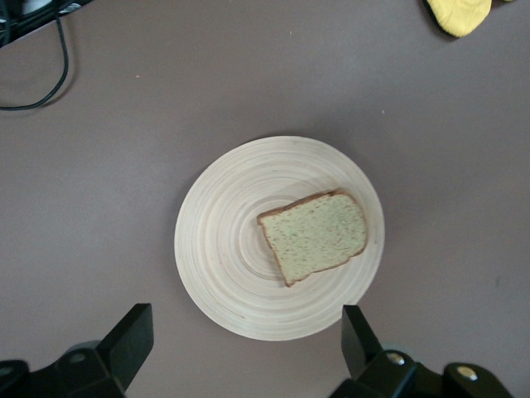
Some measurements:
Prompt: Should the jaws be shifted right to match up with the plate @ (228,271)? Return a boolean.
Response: False

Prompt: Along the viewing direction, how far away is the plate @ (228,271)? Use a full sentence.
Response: The plate @ (228,271) lies at roughly 46.9 cm from the camera.

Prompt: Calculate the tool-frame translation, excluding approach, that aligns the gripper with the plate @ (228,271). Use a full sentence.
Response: The sideways and vertical offset from the gripper's axis to the plate @ (228,271) is 4.7 cm to the left and 6.5 cm down.

